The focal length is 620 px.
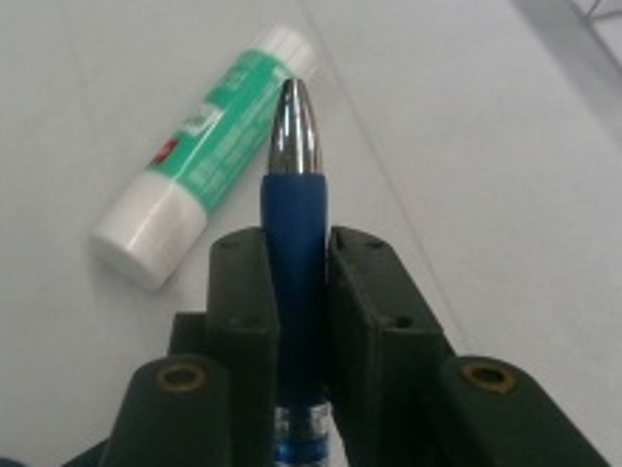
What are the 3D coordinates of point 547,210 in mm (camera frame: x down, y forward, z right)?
(-8, 216, 78)

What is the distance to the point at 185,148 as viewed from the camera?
180 mm

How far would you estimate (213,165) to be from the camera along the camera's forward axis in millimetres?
181

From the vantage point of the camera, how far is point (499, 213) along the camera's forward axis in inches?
8.39

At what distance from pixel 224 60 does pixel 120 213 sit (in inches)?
3.43

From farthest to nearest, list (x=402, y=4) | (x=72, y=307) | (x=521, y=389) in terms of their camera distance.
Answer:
(x=402, y=4) > (x=72, y=307) > (x=521, y=389)

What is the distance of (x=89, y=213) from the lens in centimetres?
19.4

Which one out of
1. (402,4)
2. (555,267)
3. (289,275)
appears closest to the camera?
(289,275)

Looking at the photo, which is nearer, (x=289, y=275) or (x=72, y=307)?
(x=289, y=275)

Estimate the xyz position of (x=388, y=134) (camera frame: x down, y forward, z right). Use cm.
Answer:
(-3.5, 22.2, 2.7)

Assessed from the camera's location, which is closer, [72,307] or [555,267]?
[72,307]

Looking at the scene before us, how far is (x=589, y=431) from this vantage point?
18.4 cm

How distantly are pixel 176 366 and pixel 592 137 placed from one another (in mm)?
206

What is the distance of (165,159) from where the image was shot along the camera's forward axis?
178 mm

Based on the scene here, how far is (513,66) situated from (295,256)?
0.181 meters

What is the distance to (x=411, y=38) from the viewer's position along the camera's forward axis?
24.4 centimetres

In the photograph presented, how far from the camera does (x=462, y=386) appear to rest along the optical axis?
6.9 cm

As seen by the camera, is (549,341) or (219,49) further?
(219,49)

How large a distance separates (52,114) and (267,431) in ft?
0.572

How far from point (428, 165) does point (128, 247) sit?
108 millimetres

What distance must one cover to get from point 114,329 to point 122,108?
0.082m

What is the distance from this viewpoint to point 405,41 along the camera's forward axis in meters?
0.243

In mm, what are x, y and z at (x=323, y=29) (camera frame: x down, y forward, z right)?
(-79, 241, 4)
